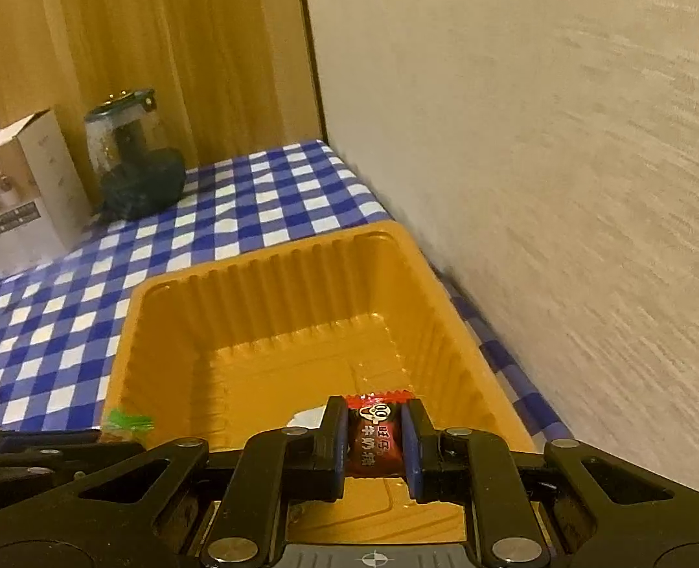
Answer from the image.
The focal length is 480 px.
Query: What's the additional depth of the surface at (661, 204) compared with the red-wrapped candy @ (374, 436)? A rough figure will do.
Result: 4 cm.
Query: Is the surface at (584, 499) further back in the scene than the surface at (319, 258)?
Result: No.
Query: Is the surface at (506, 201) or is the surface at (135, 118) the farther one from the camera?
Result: The surface at (135, 118).
